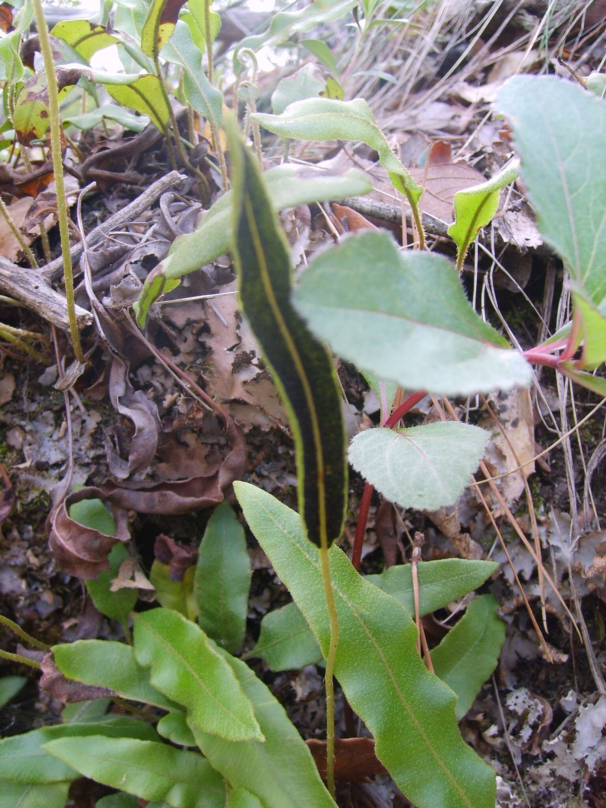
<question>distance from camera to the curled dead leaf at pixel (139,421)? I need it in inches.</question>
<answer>Its depth is about 7.9 inches.</answer>
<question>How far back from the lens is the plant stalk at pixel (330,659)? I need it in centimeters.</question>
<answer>The depth is 14.7 centimeters.</answer>
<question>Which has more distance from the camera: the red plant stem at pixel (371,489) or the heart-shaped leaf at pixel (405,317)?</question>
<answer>Farther: the red plant stem</answer>
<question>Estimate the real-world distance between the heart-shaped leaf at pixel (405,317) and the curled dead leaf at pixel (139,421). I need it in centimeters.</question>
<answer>It comes to 11.2 centimeters.</answer>
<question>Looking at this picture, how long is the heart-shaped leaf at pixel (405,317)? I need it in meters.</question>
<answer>close to 0.039 meters</answer>
